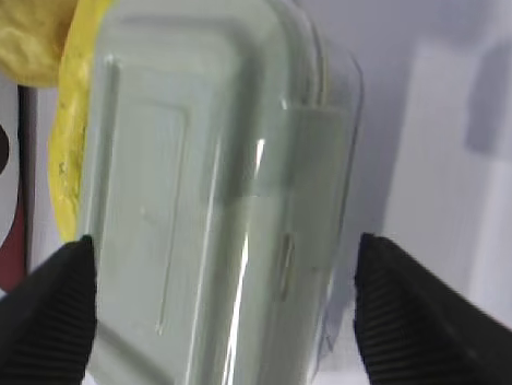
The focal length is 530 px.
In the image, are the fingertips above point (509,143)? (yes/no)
No.

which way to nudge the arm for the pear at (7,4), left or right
left

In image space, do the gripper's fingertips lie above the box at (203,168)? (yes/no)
No.

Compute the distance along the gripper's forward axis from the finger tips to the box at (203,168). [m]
0.038 m in the pointing direction.

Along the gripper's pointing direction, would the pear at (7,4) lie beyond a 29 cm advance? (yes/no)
no

